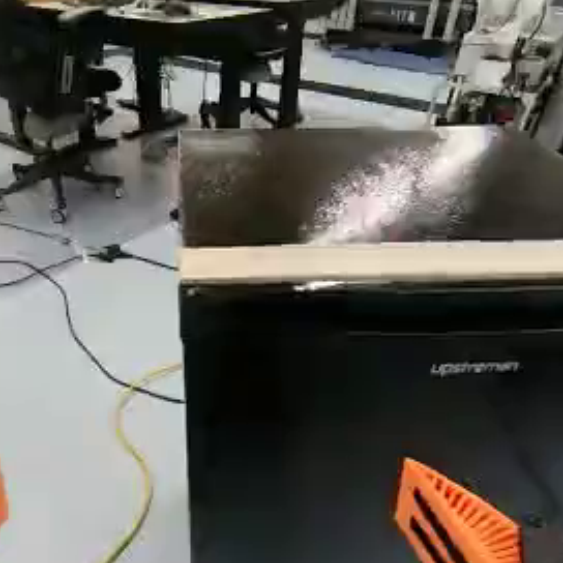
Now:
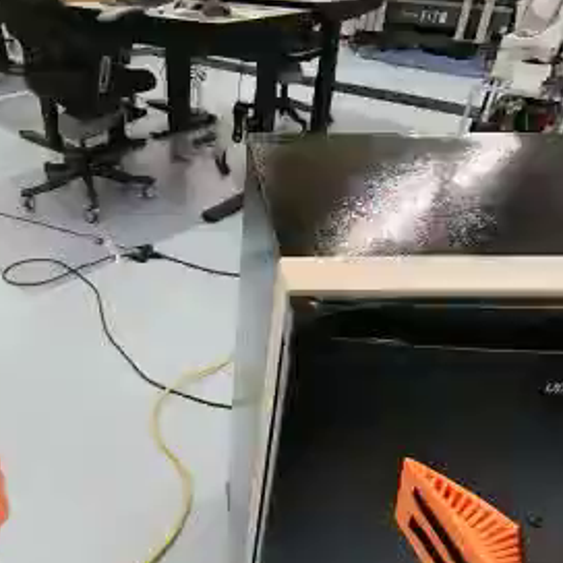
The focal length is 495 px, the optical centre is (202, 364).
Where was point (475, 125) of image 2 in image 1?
[439, 121]
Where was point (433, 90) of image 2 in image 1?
[401, 87]
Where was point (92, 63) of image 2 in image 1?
[53, 63]
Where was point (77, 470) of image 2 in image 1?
[39, 470]
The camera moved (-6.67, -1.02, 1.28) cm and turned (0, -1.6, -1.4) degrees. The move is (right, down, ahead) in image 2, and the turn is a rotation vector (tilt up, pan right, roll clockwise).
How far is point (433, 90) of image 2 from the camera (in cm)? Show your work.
Same point in image 1: (401, 87)
Lens distortion: small
Corrected for the turn = (401, 87) rotated by (0, 1.6, 1.4) degrees = (424, 89)
Parallax in x = 424 - 433 = -9 px, too small to triangulate
Depth by eye ≈ 446.6 cm
